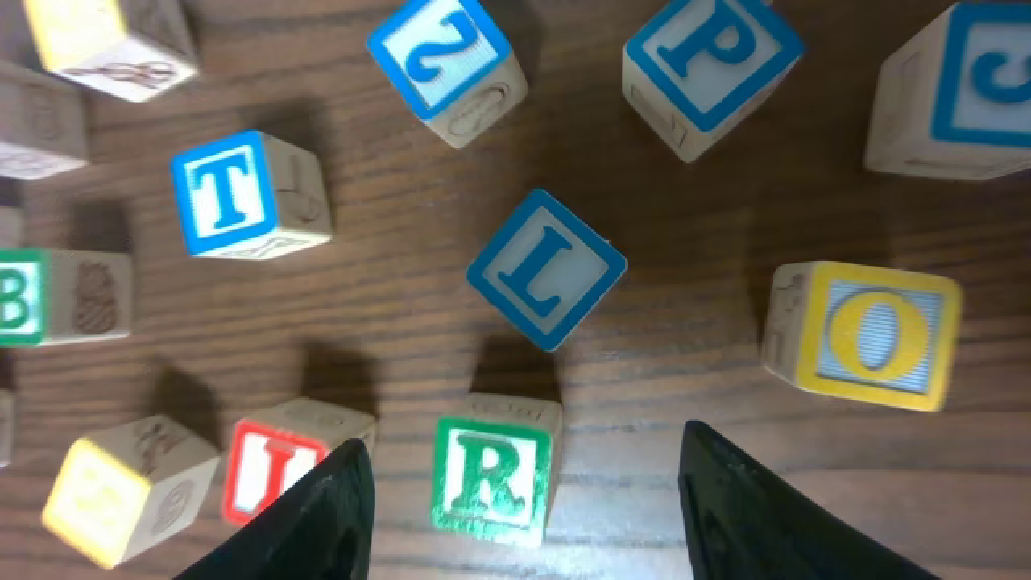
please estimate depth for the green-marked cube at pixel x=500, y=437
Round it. About 13 centimeters from the camera.
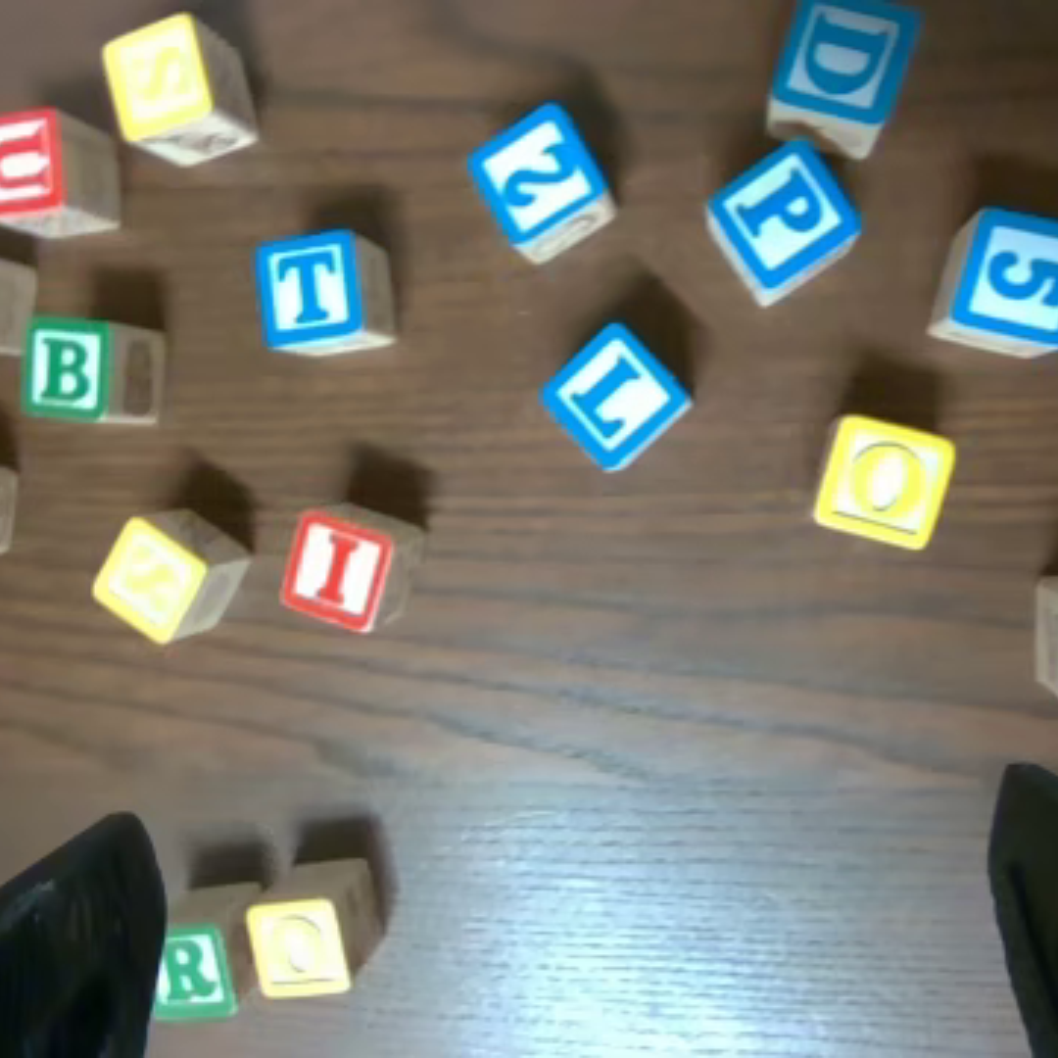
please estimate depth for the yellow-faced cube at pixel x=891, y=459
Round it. About 25 centimeters from the camera.
